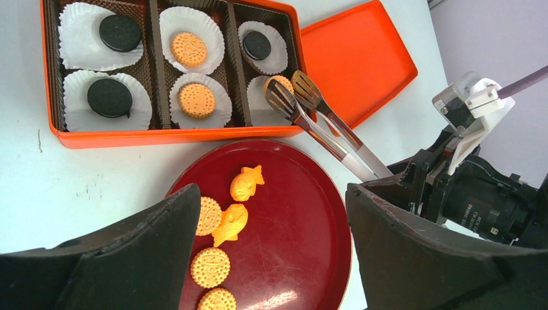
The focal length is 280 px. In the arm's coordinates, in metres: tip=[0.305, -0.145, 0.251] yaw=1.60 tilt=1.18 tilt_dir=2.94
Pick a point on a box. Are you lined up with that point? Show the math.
Box: pixel (174, 135)
Spot straight below the gripper: (183, 210)
Error right in the picture ≈ -0.025 m
Error up in the picture ≈ 0.082 m
Picture right, in the arm's axes = (cos(yaw), sin(yaw)) = (cos(1.60), sin(1.60)) = (-0.029, 1.000)
Picture up, in the arm's axes = (-sin(yaw), cos(yaw)) = (-1.000, -0.029)
Move = error right * picture right + error up * picture up = -0.025 * (-0.029, 1.000) + 0.082 * (-1.000, -0.029) = (-0.081, -0.027) m
New position = tip + move = (0.305, -0.145) + (-0.081, -0.027) = (0.224, -0.172) m
Length of the move = sqrt((-0.081)^2 + (-0.027)^2) = 0.085 m
Lined up (within 0.02 m)? 0.085 >= 0.02, so no
